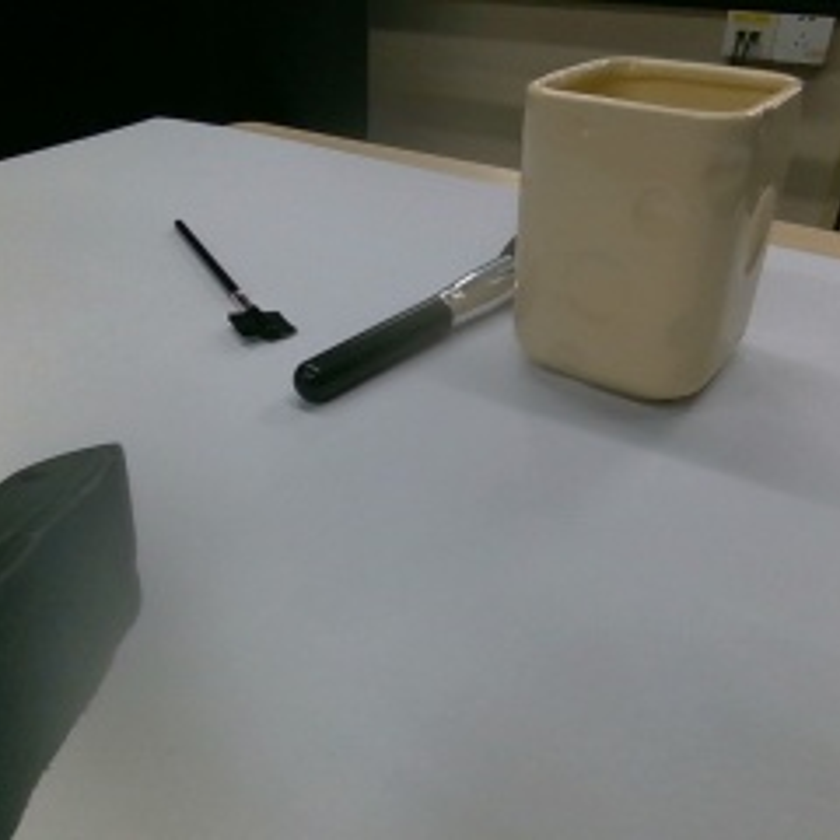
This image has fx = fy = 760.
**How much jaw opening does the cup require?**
0.09 metres

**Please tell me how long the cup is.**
0.13 metres

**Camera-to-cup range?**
0.24 metres

